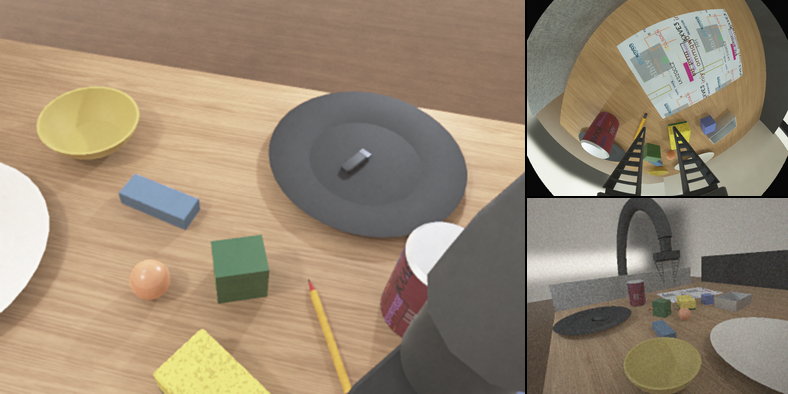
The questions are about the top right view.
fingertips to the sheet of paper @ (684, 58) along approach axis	8.4 centimeters
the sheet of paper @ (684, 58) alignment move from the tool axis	right by 5.5 centimeters, up by 10.3 centimeters
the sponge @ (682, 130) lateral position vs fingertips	right by 6.5 centimeters
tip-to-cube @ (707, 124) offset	right by 14.4 centimeters, down by 6.3 centimeters, forward by 5.8 centimeters
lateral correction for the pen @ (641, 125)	left by 4.7 centimeters
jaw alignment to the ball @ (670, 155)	right by 5.0 centimeters, down by 22.6 centimeters
